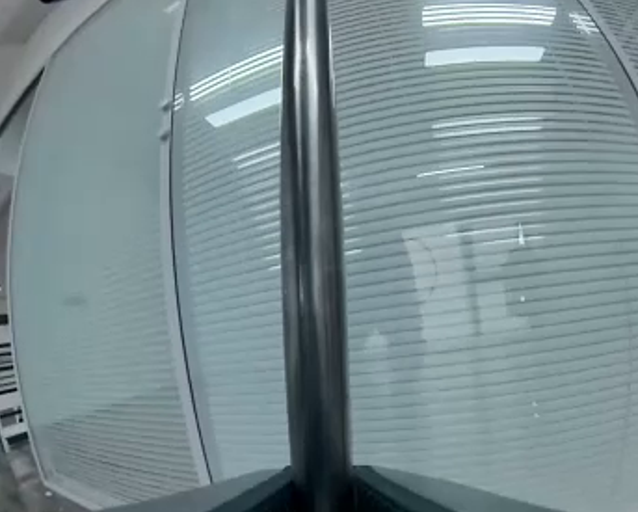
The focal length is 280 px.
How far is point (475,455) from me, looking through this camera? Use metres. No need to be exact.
About 0.36 m from the camera.

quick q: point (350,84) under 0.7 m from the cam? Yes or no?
yes

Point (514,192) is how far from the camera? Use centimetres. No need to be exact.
Looks like 43 cm.

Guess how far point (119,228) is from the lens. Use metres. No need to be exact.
Around 0.68 m.

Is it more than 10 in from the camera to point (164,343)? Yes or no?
yes

